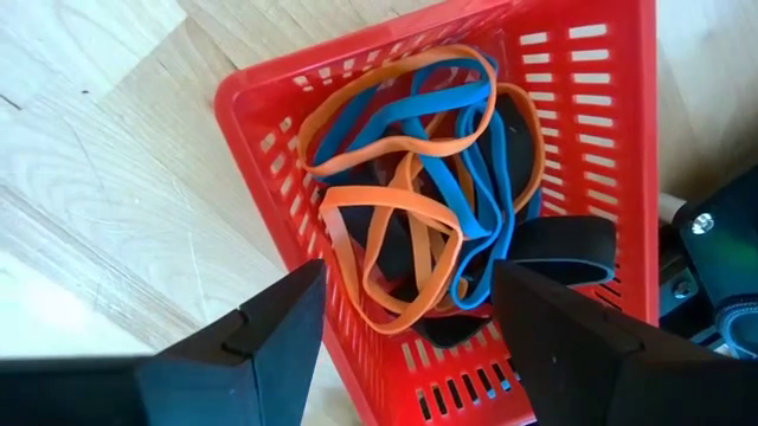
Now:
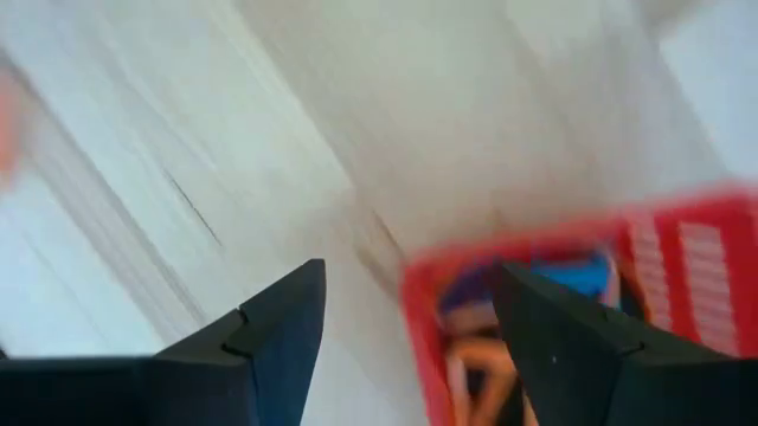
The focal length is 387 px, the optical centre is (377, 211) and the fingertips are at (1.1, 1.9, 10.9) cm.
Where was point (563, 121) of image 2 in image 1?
out of view
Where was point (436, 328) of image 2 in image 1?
[299, 168]
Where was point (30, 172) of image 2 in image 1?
out of view
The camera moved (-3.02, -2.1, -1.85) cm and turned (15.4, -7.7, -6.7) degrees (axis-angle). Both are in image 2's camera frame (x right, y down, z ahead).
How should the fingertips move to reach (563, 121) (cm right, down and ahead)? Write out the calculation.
Match in image 1: out of view, so can't triangulate
Depth by eye ≈ 16.8 cm
Right of the camera = (x - centre x) × depth / focal length = (563 - 377) × 16.8 / 387 = 8.1 cm
Down from the camera = (y - centre y) × depth / focal length = (121 - 211) × 16.8 / 387 = -3.9 cm
Offset = (right, down, depth) - fingertips = (8.1, -3.9, 16.8) - (1.1, 1.9, 10.9) = (7.0, -5.8, 5.9) cm
Would closing now pinch that exact spot? no
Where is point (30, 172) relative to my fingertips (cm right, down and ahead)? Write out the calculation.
Match in image 1: out of view, so can't triangulate
Depth by eye ≈ 17.3 cm
Right of the camera ≈ -15.7 cm
Down from the camera ≈ -1.8 cm
Offset = (right, down, depth) - fingertips = (-15.7, -1.8, 17.3) - (1.1, 1.9, 10.9) = (-16.8, -3.7, 6.4) cm
Would closing now pinch that exact spot? no
